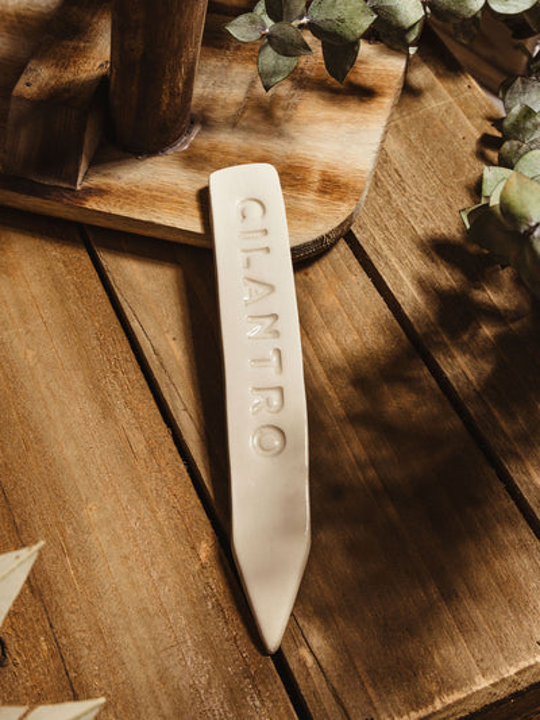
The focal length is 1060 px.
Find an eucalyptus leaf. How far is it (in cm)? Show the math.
Location: (273, 66)
Edges: (265, 41), (278, 81)
Size in pixels = √((278 - 265)² + (81 - 41)²) = 42 px
Actual size ≈ 1.3 cm
Distance from the camera = focal length × actual size / size in pixels = 1060 × 1.3 / 42 = 32.8 cm
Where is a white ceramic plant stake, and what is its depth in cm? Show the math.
Location: (262, 392)
Edges: (246, 165), (278, 643)
Size in pixels = √((278 - 246)² + (643 - 165)²) = 479 px
Actual size ≈ 13.4 cm
Distance from the camera = focal length × actual size / size in pixels = 1060 × 13.4 / 479 = 29.7 cm
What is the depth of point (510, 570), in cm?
28.6
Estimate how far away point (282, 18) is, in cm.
32.5
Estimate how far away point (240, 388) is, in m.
0.297
